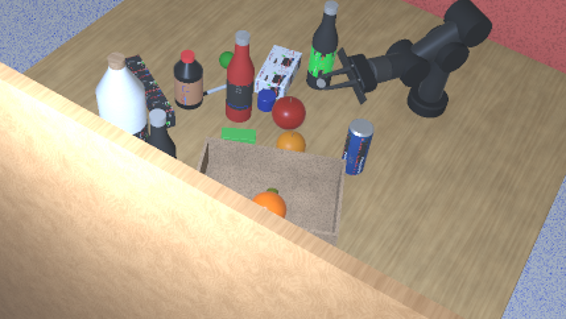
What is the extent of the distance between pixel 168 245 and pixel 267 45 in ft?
3.40

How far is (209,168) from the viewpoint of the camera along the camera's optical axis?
1.49 meters

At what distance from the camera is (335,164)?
1450 millimetres

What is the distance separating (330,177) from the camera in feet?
4.87

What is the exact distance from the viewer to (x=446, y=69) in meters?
1.54

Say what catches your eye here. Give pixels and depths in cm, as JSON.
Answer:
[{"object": "box", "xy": [279, 70], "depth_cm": 165.6}, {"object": "bottle", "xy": [323, 46], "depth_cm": 158.6}]

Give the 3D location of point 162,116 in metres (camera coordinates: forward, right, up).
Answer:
(1.265, -0.217, 0.077)

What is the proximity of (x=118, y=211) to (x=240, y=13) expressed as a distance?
1112 mm

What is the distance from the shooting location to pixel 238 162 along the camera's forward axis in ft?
4.89

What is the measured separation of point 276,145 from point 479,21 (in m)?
0.51

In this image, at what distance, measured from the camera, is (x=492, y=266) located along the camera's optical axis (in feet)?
4.56

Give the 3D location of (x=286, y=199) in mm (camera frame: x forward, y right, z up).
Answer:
(1453, 9, -86)

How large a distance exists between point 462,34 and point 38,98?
1.00m

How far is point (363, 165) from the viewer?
4.928ft

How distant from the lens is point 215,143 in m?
1.45
